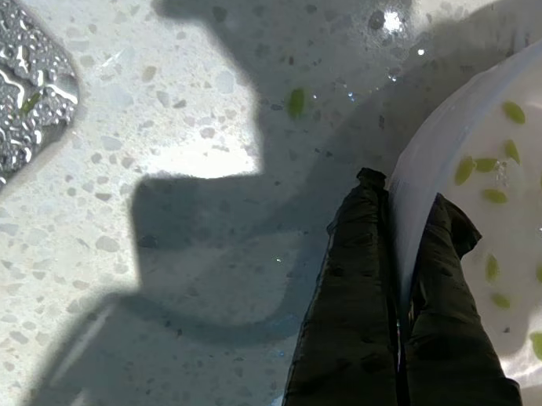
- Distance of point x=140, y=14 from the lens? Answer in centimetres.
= 13.9
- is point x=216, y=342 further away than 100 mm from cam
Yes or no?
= Yes.
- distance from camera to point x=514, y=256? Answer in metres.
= 0.156
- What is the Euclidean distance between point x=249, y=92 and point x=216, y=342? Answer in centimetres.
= 7.6
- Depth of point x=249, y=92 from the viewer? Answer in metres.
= 0.146
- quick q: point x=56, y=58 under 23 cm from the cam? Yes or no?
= Yes.
